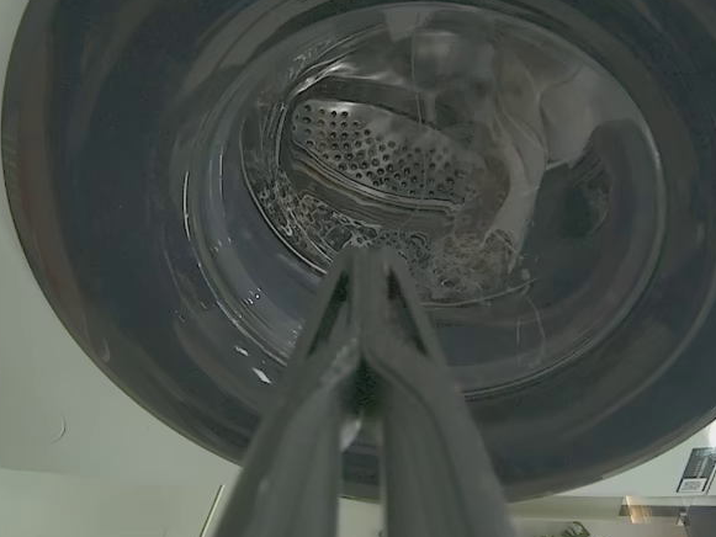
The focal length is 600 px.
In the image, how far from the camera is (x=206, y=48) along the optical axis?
322 mm

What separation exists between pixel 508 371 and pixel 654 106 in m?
0.227

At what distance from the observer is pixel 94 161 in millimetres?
349

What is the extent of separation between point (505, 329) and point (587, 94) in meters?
0.193

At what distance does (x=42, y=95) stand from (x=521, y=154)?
0.937 feet

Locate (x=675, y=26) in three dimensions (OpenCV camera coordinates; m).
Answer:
(0.155, -0.117, 0.284)

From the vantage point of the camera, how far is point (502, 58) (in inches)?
13.23

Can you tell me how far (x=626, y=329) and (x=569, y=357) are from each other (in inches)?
1.90

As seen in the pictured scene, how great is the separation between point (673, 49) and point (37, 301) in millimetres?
468

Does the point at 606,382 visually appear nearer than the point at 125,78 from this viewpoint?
No

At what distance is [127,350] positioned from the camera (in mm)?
407

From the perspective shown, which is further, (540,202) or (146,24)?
(540,202)

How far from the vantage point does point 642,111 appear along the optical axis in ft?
1.048

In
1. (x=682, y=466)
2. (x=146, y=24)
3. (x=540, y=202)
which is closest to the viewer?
(x=146, y=24)

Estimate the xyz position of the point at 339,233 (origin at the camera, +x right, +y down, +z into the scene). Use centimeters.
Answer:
(-1.3, -2.6, 45.2)

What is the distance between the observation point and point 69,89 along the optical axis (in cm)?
32.0

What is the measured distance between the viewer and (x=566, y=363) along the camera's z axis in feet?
1.441

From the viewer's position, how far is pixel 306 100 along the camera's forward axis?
1.242ft

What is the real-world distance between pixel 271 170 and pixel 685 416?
1.083 feet

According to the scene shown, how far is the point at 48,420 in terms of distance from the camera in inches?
22.64

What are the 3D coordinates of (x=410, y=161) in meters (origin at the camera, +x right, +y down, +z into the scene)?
(0.037, -0.073, 0.412)

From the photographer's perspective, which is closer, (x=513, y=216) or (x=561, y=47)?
(x=561, y=47)

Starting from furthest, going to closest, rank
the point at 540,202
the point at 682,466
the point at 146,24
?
the point at 682,466 > the point at 540,202 > the point at 146,24
